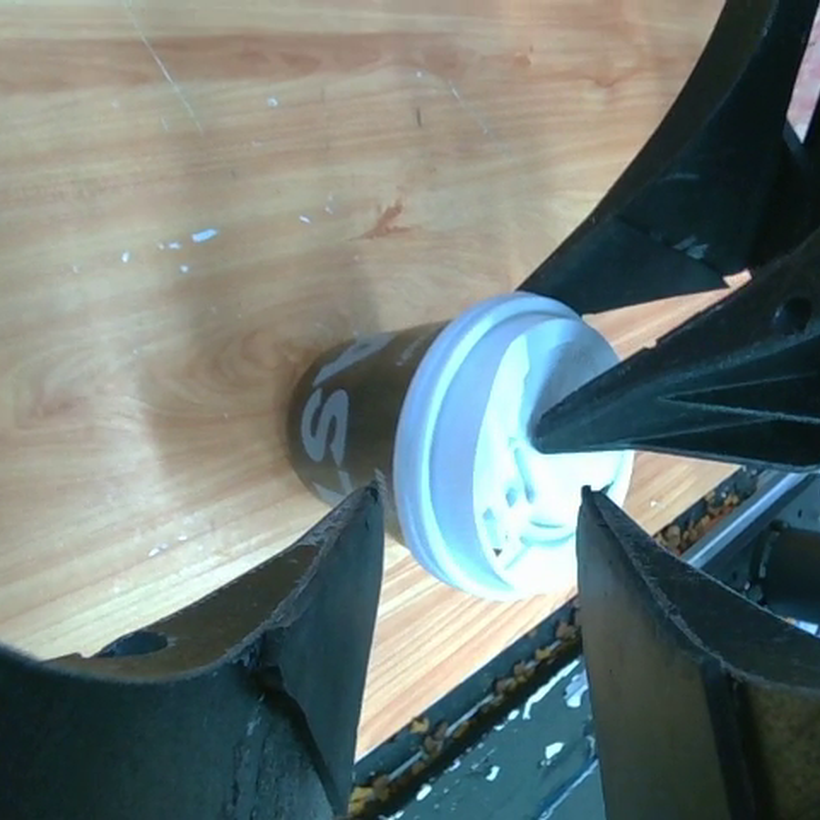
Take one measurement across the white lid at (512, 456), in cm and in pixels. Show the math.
Actual size ~ 8.3 cm
Opposite edges: (512, 294), (512, 598)
Size in the image = 598 - 294 = 304 px
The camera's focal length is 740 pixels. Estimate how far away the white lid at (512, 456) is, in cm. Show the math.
Depth = focal length * actual size / size in the image = 740 * 8.3 / 304 = 20.2 cm
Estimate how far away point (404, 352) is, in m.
0.223
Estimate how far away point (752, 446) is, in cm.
20.4
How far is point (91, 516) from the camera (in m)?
0.224
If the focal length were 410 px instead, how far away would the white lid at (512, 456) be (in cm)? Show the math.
Depth = focal length * actual size / size in the image = 410 * 8.3 / 304 = 11.2 cm
